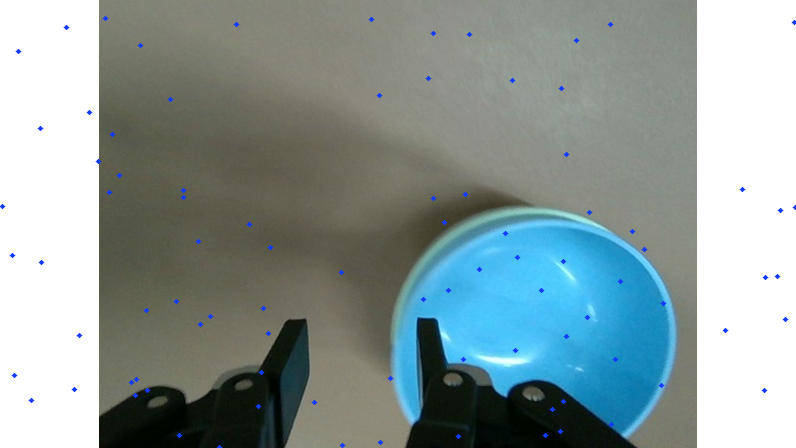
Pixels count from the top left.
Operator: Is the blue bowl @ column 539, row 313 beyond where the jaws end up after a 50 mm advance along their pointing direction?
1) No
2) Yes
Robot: 2)
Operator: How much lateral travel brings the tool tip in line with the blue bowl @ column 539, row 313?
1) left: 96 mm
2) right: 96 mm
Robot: 2)
